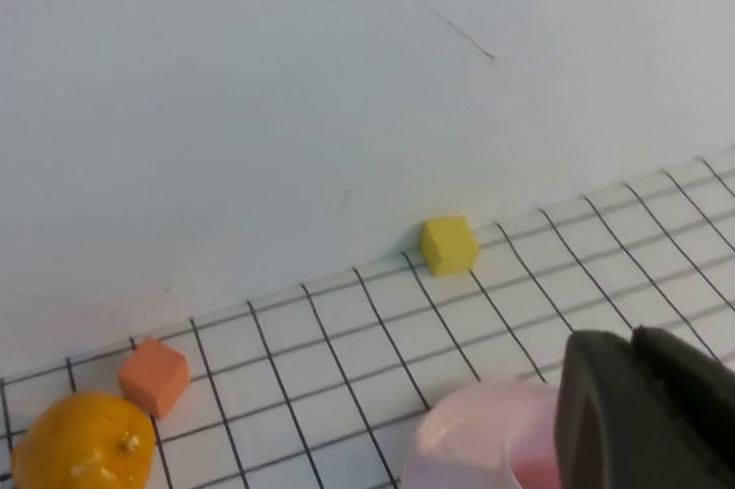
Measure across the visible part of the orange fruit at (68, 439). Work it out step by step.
Actual size ≈ 8.5 cm
Opposite edges: (20, 439), (155, 439)
Apparent size = 155 - 20 = 135 px
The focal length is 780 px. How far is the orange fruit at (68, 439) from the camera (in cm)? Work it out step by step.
Distance = focal length · actual size / apparent size = 780 · 8.5 / 135 = 49.1 cm
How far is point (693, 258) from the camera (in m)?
0.716
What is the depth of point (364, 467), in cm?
56.3
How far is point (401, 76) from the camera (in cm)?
54.1
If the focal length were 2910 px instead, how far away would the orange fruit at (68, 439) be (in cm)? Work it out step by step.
Distance = focal length · actual size / apparent size = 2910 · 8.5 / 135 = 183.2 cm
